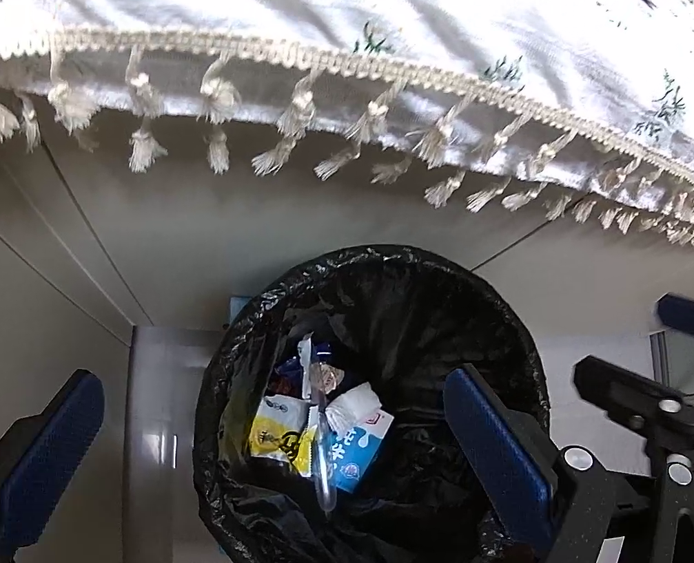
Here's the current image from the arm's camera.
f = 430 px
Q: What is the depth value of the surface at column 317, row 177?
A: About 26.8 centimeters
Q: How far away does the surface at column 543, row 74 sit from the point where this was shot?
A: About 14.2 centimeters
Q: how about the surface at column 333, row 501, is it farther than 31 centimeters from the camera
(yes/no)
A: Yes
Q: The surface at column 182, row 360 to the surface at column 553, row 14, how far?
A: About 81.5 centimeters
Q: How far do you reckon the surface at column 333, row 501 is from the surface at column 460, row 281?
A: About 28.2 centimeters
